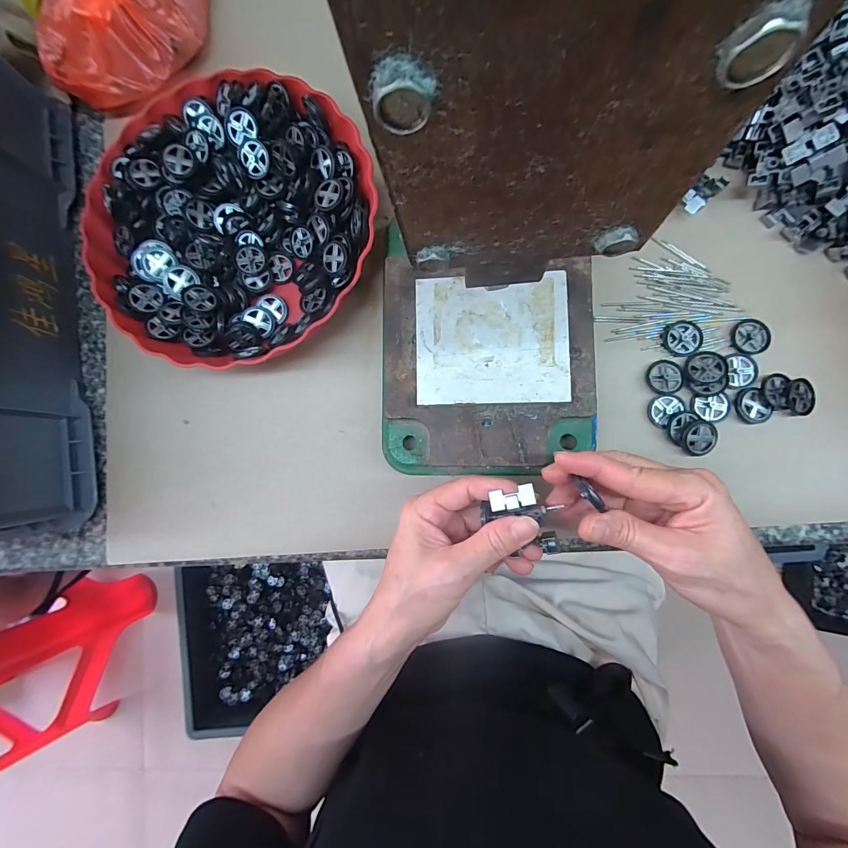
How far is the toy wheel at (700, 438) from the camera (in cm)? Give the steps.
Endpoints: (679, 438), (718, 438)
Real size ~ 3.0 cm
Size in pixels = 718 - 679 = 39 px
Focal length ~ 390 px
Depth = focal length * real size / size in pixels = 390 * 3.0 / 39 = 30.0 cm
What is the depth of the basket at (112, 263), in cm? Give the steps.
Endpoints: (228, 69), (228, 369)
Real size ~ 25.6 cm
Size in pixels = 369 - 69 = 300 px
Depth = focal length * real size / size in pixels = 390 * 25.6 / 300 = 33.3 cm
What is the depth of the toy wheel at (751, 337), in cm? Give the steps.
Endpoints: (730, 337), (771, 337)
Real size ~ 3.2 cm
Size in pixels = 771 - 730 = 41 px
Depth = focal length * real size / size in pixels = 390 * 3.2 / 41 = 30.4 cm
